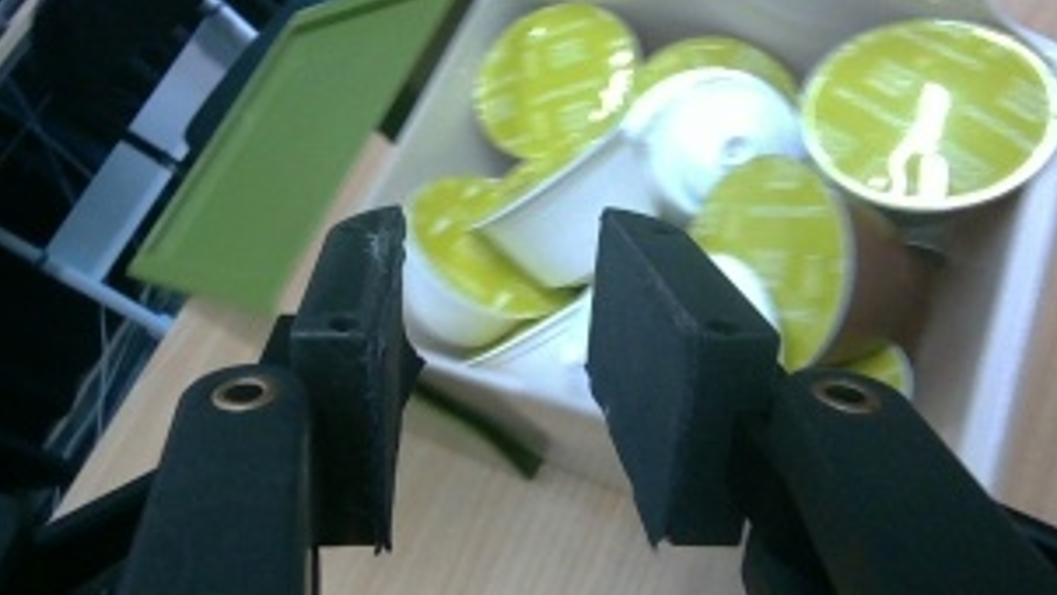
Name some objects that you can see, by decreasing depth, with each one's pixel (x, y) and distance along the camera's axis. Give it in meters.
1. green plastic lid: [554, 78], 0.240 m
2. green plastic lid: [701, 50], 0.222 m
3. green plastic lid: [442, 218], 0.219 m
4. green plastic lid: [782, 218], 0.165 m

